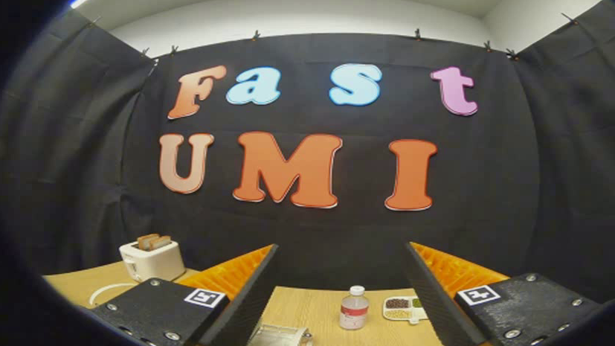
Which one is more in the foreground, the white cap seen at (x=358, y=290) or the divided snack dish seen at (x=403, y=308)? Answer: the white cap
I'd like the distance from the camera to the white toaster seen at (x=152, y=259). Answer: ~21 inches
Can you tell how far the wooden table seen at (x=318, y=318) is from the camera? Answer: ~22 inches
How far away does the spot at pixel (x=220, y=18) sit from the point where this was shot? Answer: ~57 inches
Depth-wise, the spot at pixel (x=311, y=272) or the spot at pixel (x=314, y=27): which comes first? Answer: the spot at pixel (x=311, y=272)
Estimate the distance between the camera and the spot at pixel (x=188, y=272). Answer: ~28 inches
